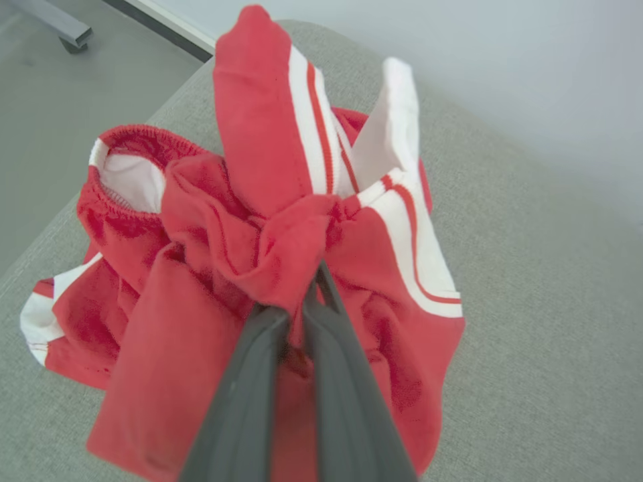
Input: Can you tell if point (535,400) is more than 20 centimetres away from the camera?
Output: yes
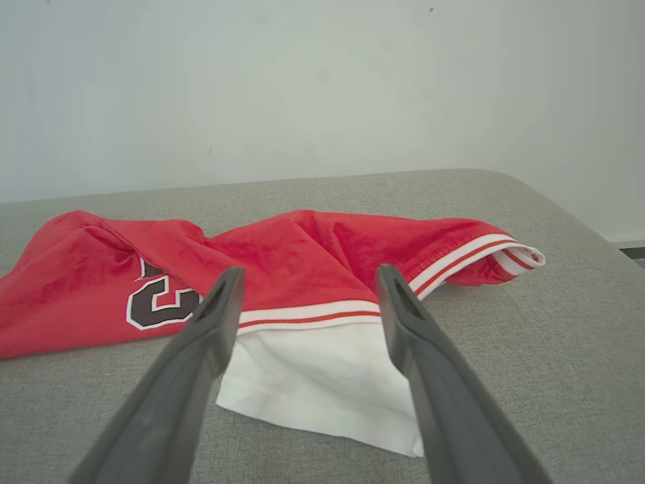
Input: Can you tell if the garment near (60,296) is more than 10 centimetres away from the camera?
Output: yes
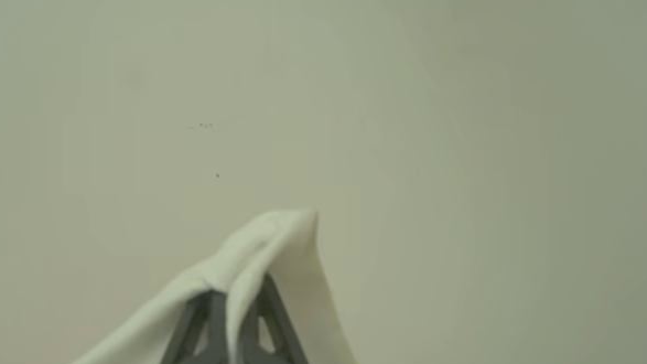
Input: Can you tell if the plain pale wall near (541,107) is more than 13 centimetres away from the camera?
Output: yes
